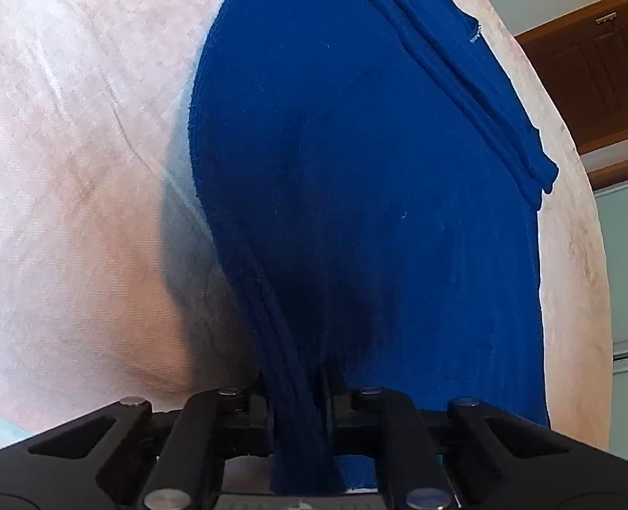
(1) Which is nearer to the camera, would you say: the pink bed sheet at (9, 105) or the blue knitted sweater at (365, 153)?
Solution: The pink bed sheet.
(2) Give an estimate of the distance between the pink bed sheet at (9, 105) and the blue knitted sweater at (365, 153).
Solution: 17.6 cm.
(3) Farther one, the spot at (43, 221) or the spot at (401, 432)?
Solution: The spot at (43, 221).
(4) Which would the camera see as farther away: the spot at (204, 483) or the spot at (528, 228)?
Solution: The spot at (528, 228).
